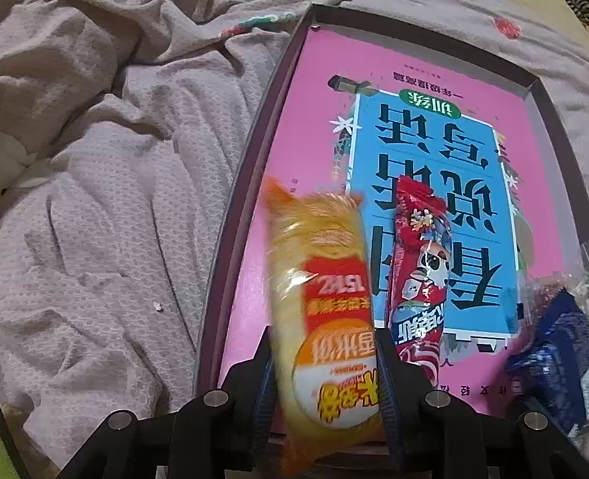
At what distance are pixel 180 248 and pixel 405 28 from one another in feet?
0.82

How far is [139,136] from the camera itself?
0.668 ft

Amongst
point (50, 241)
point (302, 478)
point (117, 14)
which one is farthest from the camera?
point (117, 14)

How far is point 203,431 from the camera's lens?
0.06 m

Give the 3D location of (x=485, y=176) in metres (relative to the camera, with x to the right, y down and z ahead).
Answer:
(0.131, -0.045, 0.195)

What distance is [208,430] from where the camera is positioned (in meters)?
0.06

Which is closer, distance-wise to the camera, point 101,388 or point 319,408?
point 319,408

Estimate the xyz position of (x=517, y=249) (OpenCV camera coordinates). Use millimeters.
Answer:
(142, 5, 174)

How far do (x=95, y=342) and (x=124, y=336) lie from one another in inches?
0.83

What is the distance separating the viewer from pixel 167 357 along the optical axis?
0.14m

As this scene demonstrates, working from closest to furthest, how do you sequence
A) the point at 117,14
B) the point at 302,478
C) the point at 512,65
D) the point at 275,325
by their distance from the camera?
the point at 275,325 < the point at 302,478 < the point at 117,14 < the point at 512,65

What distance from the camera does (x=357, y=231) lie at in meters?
0.10

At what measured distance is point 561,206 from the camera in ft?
0.62

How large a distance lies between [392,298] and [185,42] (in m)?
0.24

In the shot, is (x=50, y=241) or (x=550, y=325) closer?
(x=550, y=325)

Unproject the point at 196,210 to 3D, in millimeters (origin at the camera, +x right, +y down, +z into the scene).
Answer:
(-55, -16, 179)

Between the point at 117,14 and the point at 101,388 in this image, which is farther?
the point at 117,14

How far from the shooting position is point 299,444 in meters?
0.09

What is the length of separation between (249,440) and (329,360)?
0.04 metres

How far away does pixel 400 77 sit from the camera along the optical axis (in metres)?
0.23

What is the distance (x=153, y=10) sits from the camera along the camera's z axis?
202 millimetres

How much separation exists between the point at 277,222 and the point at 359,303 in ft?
0.12

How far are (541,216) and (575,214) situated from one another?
30mm
